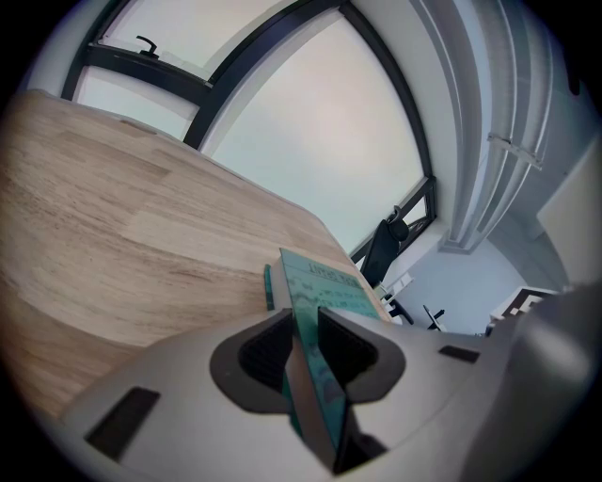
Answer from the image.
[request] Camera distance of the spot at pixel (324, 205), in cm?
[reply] Roughly 102.5 cm
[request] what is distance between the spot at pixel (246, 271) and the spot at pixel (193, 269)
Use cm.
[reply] Roughly 5.5 cm
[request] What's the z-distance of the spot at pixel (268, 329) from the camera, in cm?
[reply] Roughly 7.5 cm
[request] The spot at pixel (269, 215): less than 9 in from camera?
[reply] No
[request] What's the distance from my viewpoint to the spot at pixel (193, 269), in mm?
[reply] Roughly 106 mm
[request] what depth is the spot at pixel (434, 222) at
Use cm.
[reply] Roughly 169.1 cm
